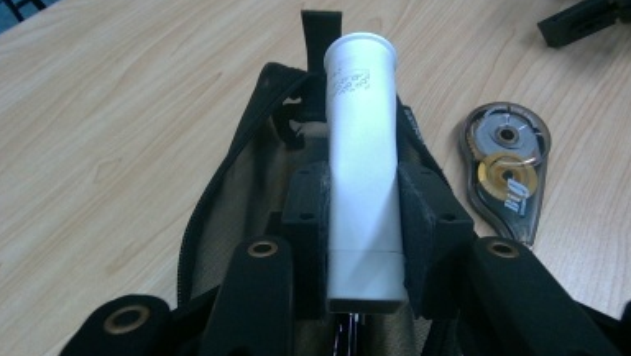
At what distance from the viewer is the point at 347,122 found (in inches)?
4.64

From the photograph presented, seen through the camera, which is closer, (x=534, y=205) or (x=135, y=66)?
(x=534, y=205)

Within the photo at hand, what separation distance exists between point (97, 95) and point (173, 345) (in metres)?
0.257

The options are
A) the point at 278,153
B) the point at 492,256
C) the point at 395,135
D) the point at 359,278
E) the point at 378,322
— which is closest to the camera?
the point at 492,256

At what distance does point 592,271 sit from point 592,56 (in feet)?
0.540

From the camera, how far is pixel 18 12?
1182 mm

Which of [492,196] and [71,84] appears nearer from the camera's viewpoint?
[492,196]

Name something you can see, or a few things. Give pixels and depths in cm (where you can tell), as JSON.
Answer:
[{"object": "white cylindrical tube", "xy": [359, 158], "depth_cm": 10.8}, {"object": "dispenser", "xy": [508, 168], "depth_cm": 19.1}, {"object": "black zip pouch", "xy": [229, 200]}]

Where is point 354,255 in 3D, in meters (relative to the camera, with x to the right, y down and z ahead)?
(0.010, 0.020, 0.093)

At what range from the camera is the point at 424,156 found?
4.70 inches

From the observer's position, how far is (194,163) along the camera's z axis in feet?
0.743

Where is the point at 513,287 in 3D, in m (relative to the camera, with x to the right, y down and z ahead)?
(0.035, 0.019, 0.061)

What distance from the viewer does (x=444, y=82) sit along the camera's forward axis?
0.801 ft

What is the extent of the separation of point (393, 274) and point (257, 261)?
3.8cm

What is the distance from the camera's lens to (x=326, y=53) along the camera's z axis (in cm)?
15.8

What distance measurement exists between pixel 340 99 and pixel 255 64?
16.1cm

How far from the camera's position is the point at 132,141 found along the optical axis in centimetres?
23.9

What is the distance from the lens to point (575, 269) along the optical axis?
174 millimetres
